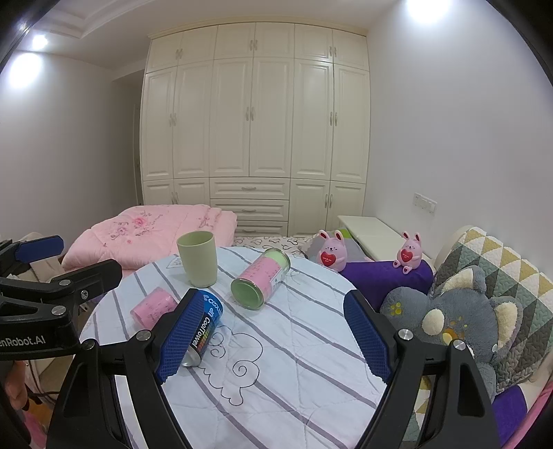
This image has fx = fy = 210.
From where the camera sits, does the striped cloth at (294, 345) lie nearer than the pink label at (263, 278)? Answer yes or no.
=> Yes
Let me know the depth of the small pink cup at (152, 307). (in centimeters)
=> Approx. 27.3 cm
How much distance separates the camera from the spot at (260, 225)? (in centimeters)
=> Approx. 214.6 cm
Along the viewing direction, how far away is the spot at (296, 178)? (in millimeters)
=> Approx. 1987 mm
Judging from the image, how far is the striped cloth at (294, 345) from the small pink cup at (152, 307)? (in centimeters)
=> Approx. 22.1 cm
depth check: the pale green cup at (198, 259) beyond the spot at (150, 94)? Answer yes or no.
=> No
